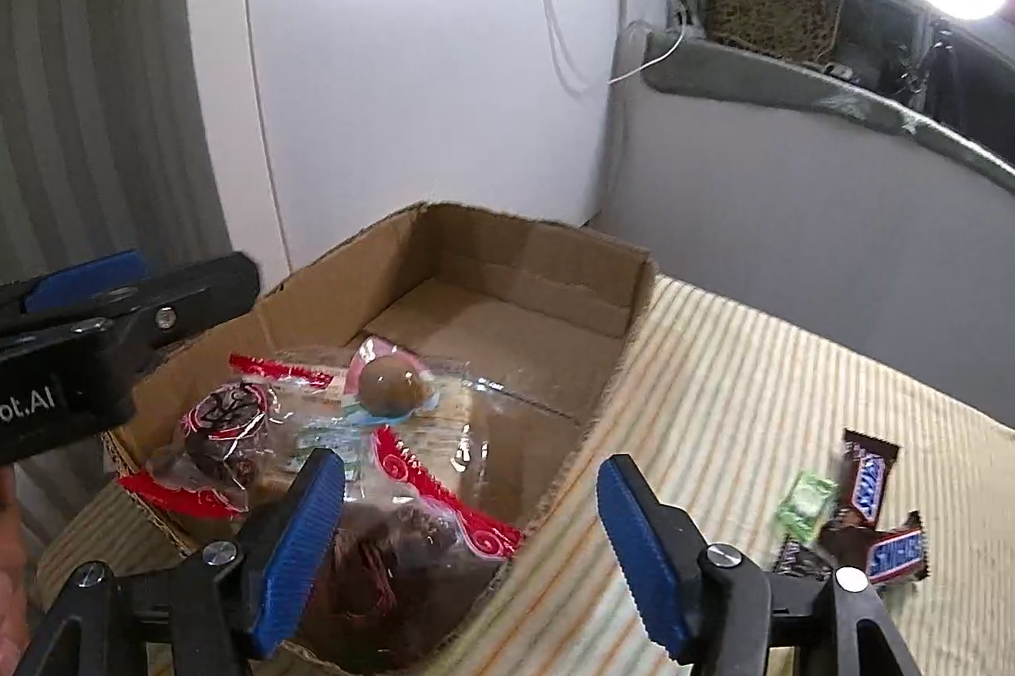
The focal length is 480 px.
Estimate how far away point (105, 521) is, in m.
0.181
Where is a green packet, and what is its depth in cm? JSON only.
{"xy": [804, 509], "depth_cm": 18.2}
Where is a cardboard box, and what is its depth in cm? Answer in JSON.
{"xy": [539, 304], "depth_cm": 30.3}
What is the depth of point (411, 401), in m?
0.182
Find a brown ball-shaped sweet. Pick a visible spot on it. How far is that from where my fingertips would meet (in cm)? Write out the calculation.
Where the fingertips would meet: pixel (470, 470), depth ≈ 12.9 cm
Brown ball-shaped sweet: pixel (389, 387), depth ≈ 18.3 cm
Forward = object depth − fingertip depth = 18.3 − 12.9 = 5.4 cm
Right of the fingertips ≈ -3.1 cm
Down from the fingertips ≈ -1.8 cm
Total distance = √(forward² + right² + down²) = √(5.4² + (-3.1)² + (-1.8)²) = 6.5 cm
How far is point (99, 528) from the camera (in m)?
0.177
